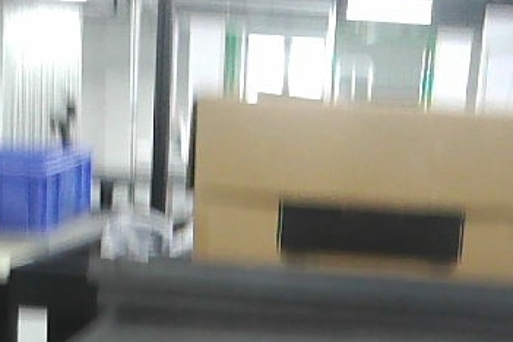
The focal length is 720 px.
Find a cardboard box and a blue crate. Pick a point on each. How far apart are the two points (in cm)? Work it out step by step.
Cardboard box: at (271, 158), depth ≈ 91.0 cm
Blue crate: at (31, 189), depth ≈ 145.9 cm
Difference in the image plane ≈ 49.6 cm
Depth difference = 145.9 - 91.0 = 54.9 cm
Distance = sqrt(difference in the image plane^2 + depth difference^2) = sqrt(49.6^2 + 54.9^2) = 74.0 cm
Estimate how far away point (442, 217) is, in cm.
92.7
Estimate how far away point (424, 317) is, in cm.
91.5
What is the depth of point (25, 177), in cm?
146.5
